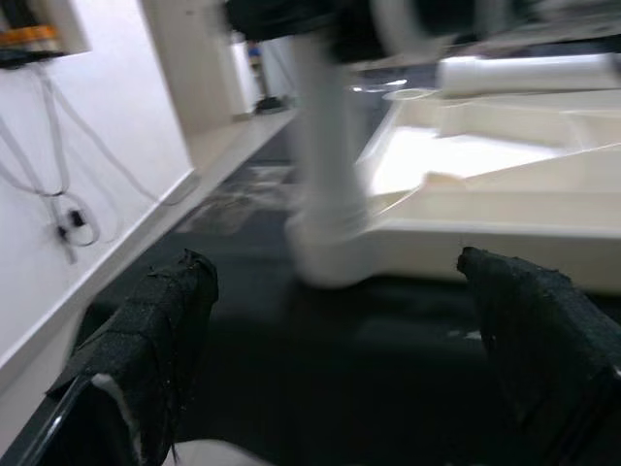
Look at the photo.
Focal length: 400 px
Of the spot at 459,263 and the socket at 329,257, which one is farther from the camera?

socket at 329,257

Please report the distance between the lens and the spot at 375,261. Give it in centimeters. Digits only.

25.4

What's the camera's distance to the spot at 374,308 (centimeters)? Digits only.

23.8

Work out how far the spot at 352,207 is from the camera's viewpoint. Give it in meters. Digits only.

0.236

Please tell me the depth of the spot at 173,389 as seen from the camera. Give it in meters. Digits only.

0.075

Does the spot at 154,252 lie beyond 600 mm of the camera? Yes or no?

No

